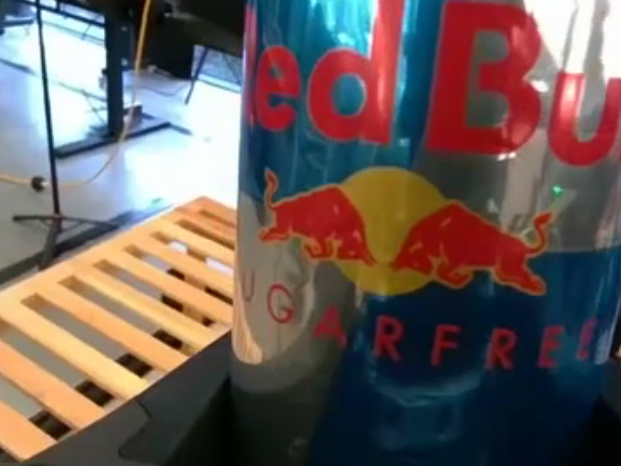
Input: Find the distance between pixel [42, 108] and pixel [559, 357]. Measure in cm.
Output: 350.8
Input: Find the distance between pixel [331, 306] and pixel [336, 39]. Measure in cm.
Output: 3.1
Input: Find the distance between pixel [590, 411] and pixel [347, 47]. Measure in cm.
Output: 5.7
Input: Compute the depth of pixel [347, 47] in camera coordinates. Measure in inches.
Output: 2.5
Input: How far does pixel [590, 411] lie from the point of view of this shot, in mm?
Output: 75
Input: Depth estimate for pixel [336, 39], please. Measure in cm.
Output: 6.3
